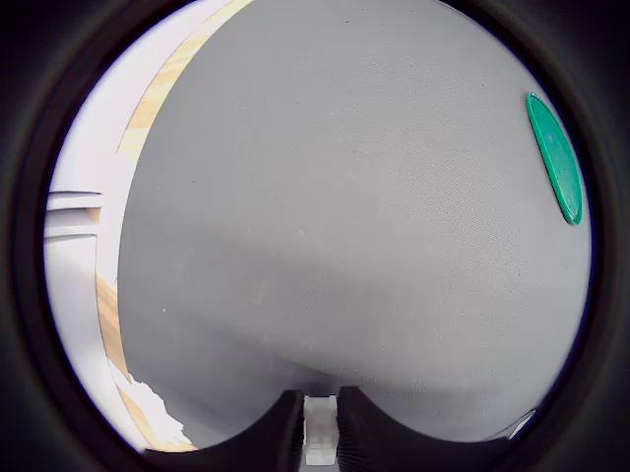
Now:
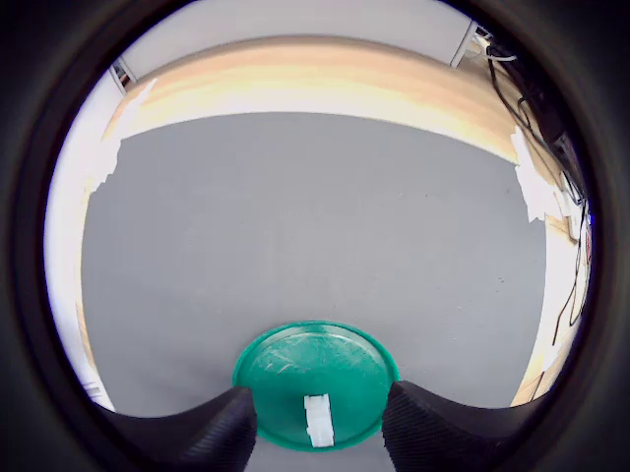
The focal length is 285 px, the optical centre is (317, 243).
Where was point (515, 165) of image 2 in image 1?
out of view
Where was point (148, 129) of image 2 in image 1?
out of view
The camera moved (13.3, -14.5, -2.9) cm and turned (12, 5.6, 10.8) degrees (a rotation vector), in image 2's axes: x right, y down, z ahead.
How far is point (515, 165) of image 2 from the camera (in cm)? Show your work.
Same point in image 1: out of view, so can't triangulate
Estimated depth ≈ 14.1 cm
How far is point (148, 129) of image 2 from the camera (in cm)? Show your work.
Same point in image 1: out of view, so can't triangulate
Estimated depth ≈ 14.8 cm
